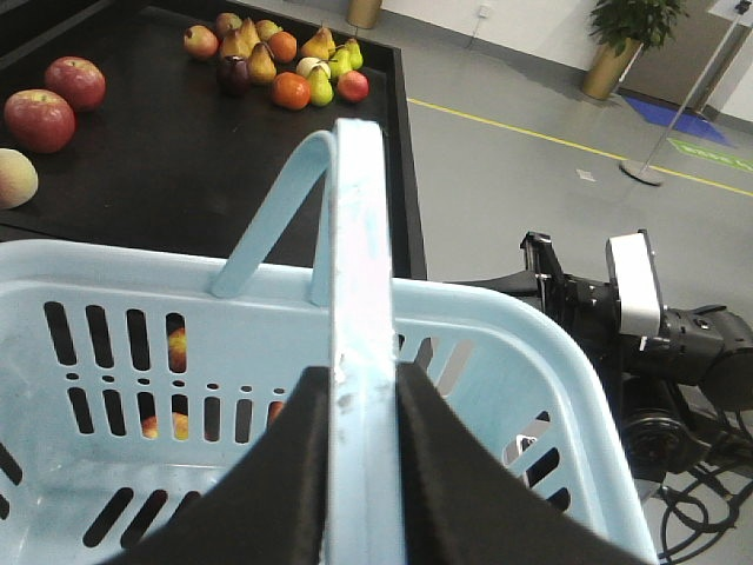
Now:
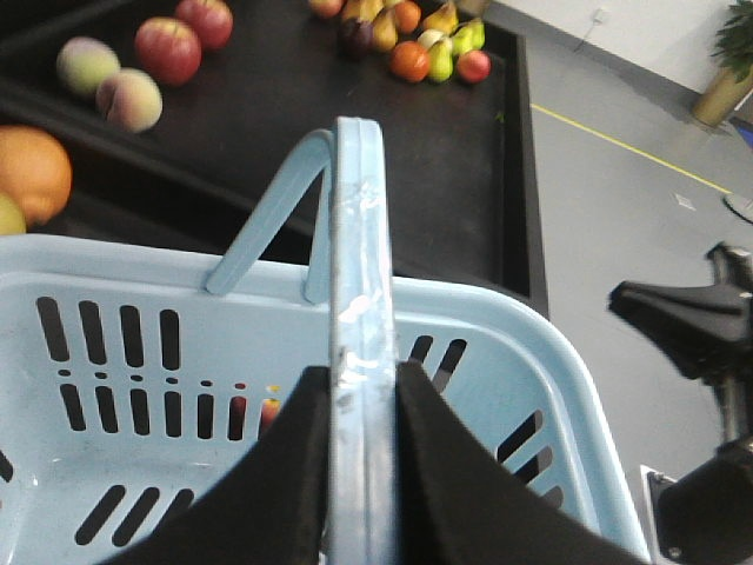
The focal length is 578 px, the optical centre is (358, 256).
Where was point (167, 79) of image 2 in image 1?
[42, 148]
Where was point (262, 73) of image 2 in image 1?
[143, 125]
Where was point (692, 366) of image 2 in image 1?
moved
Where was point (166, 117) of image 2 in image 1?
[44, 186]
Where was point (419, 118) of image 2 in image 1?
hidden
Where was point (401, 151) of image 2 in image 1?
hidden
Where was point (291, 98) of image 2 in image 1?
[175, 145]
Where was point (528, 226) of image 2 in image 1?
[413, 233]
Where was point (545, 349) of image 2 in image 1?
moved
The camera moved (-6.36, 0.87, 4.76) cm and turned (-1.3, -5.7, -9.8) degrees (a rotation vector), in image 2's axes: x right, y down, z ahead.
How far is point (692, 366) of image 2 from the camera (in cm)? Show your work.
Match in image 1: it moved, so can't triangulate
Depth by eye ≈ 38.1 cm
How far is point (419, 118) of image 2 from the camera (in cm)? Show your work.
Match in image 1: hidden, so can't triangulate
Depth by eye ≈ 111.4 cm
